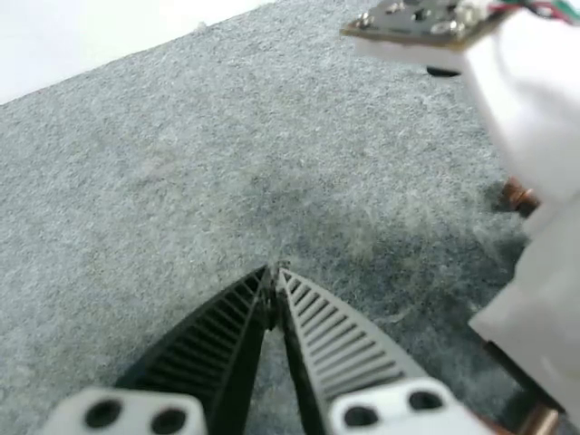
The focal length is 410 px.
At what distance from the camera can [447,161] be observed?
0.223 m

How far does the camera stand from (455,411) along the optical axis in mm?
72

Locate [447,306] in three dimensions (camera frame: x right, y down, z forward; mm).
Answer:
(68, 39, 178)

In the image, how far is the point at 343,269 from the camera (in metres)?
0.202

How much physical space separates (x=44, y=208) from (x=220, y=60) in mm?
180

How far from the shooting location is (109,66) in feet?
1.284

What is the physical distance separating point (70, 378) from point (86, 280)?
58 millimetres

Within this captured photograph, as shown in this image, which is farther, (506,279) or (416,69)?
(416,69)

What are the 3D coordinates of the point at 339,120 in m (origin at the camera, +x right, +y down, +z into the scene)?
(0.031, -0.063, 0.265)

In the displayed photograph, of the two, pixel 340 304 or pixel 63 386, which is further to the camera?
pixel 63 386

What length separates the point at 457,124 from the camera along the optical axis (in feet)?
0.773

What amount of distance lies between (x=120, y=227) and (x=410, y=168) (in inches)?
7.17

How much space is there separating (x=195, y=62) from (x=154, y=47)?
65mm

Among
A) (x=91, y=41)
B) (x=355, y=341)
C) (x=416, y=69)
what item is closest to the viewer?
(x=355, y=341)

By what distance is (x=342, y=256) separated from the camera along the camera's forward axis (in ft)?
0.677

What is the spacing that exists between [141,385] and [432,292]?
0.138 metres

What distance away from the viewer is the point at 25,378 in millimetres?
216

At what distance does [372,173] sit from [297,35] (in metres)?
0.166

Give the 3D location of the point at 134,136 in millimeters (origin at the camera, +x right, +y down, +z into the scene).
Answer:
(-121, -63, 317)

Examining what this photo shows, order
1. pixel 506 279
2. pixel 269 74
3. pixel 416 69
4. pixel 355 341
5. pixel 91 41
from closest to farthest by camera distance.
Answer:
pixel 355 341 < pixel 506 279 < pixel 416 69 < pixel 269 74 < pixel 91 41

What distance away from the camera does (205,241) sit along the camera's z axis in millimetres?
237

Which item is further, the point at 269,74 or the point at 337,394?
the point at 269,74

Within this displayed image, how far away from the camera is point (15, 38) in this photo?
0.362 metres
